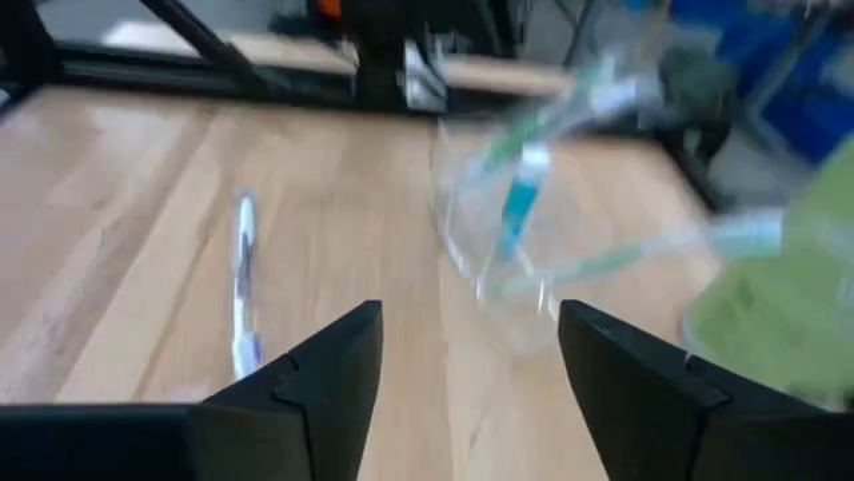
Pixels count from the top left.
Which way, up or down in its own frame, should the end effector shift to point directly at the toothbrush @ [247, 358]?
Down.

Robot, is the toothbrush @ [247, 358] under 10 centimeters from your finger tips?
No.

